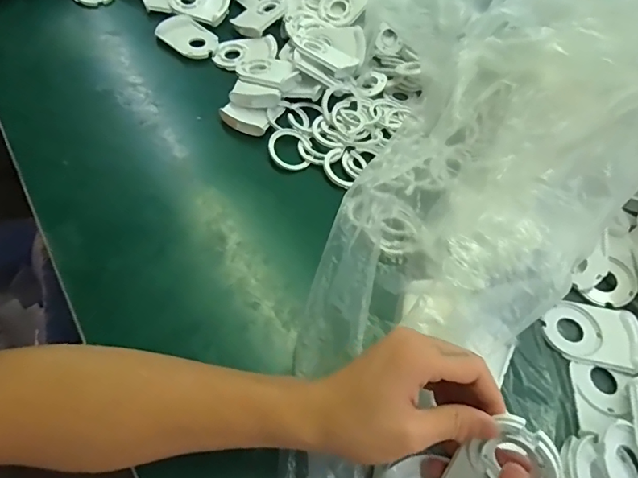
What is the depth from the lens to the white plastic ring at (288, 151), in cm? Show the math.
Edges: (288, 127), (288, 171)
True span across the line of sight ≈ 4.9 cm
Span in pixels = 171 - 127 = 44 px
Focal length ≈ 450 px
Distance = focal length × true span / span in pixels = 450 × 4.9 / 44 = 50.1 cm
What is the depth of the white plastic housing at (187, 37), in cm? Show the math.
Edges: (160, 22), (210, 55)
True span across the line of sight ≈ 8.0 cm
Span in pixels = √((210 - 160)² + (55 - 22)²) = 60 px
Distance = focal length × true span / span in pixels = 450 × 8.0 / 60 = 60.0 cm
